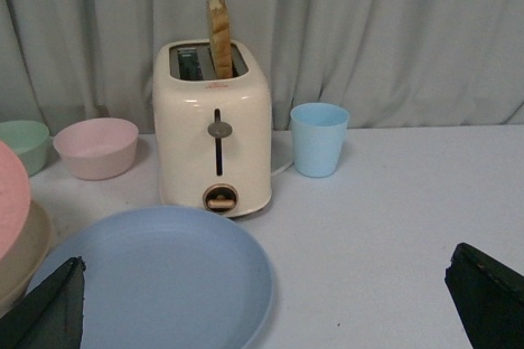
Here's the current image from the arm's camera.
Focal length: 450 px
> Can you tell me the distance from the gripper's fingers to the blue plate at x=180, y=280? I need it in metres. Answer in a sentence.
Distance from the claw tips to the blue plate at x=180, y=280 is estimated at 0.368 m.
